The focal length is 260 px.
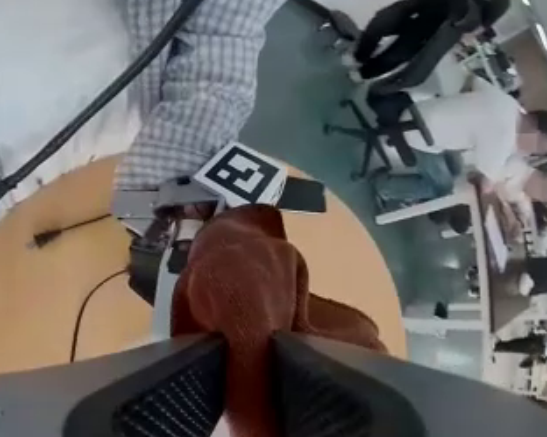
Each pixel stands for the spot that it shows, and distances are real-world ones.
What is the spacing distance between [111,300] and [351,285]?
504 millimetres

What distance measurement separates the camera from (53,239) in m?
0.319

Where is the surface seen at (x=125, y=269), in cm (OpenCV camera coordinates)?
(-22.8, 8.1, 37.1)

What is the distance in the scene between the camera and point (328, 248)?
59.7 centimetres

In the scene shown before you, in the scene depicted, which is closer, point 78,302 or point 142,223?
point 142,223

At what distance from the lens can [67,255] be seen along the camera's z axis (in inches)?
12.86

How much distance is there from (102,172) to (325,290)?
493 mm

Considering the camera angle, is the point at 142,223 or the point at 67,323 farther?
the point at 67,323

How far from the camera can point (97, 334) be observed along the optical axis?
328mm

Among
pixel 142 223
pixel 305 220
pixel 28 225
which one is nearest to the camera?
pixel 142 223

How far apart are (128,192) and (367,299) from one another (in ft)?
1.931

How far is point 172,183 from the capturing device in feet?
0.830

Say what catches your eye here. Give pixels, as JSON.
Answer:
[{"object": "cloth", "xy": [244, 292]}]

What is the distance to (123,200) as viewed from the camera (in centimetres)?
24.6

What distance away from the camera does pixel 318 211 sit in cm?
58.6

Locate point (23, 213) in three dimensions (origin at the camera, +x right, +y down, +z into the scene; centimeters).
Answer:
(-37.2, -0.4, 30.0)

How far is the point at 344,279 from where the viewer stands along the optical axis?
0.605m

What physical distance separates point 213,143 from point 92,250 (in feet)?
0.839
